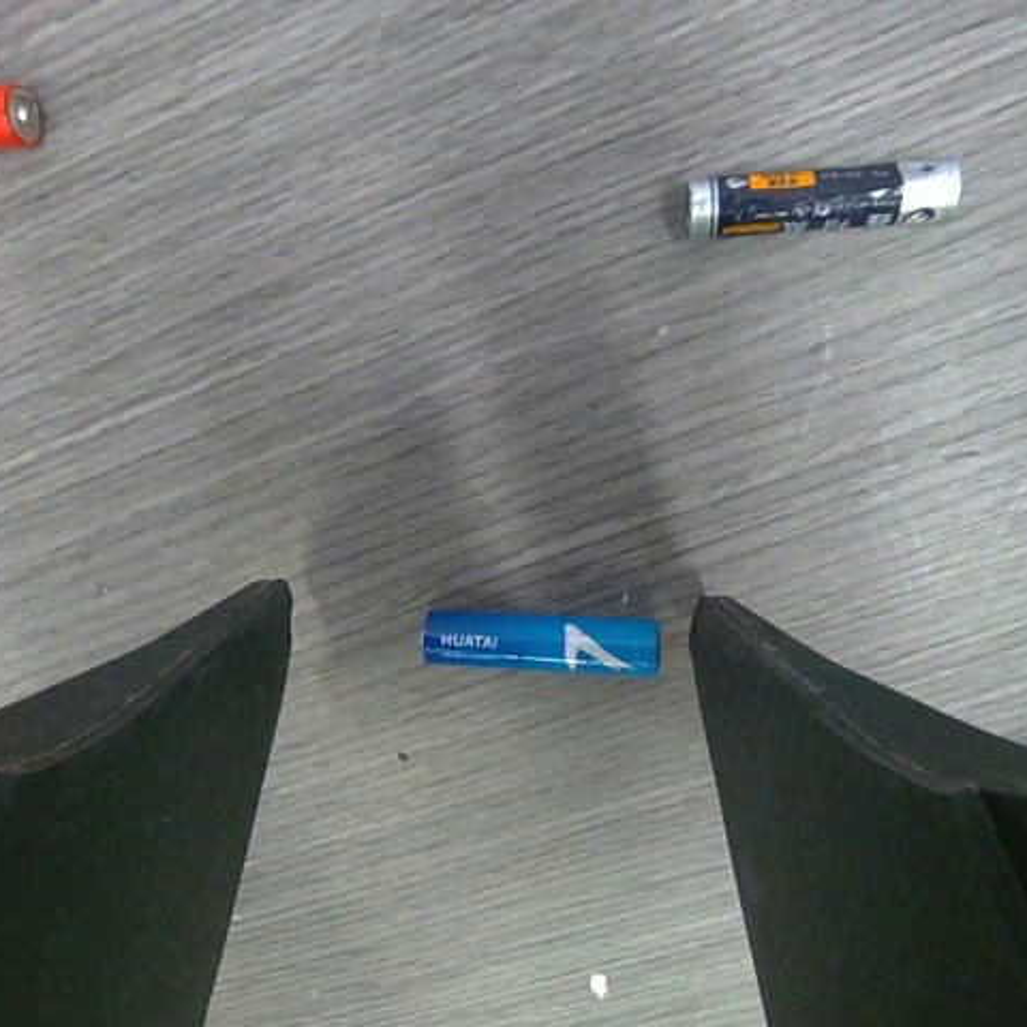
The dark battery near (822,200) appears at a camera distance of 5 inches.
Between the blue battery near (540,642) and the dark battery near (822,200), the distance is 3 inches.
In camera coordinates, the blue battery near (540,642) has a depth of 6 inches.
